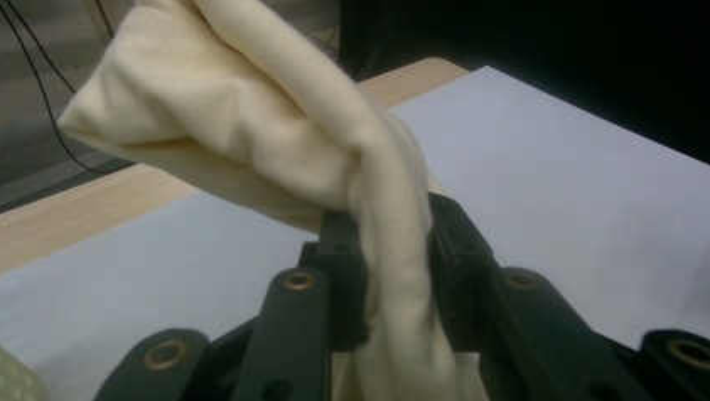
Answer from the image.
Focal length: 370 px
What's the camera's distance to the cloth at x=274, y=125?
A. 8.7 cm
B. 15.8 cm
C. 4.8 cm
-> A
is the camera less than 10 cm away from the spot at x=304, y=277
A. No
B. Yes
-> B
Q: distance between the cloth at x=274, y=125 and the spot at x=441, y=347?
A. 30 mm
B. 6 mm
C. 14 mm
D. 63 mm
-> D
